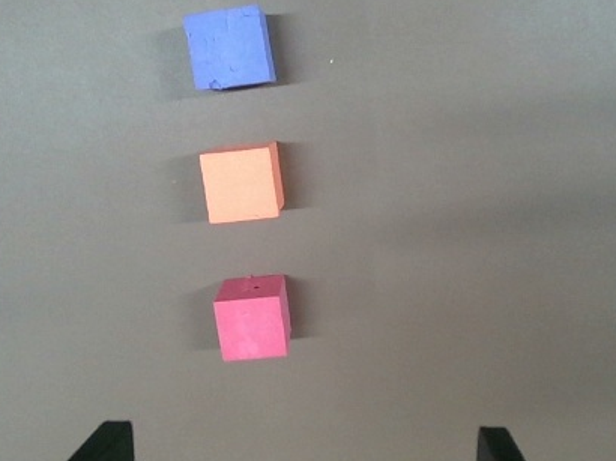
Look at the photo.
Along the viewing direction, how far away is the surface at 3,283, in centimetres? 58.9 cm
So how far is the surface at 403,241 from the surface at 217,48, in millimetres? 246 mm
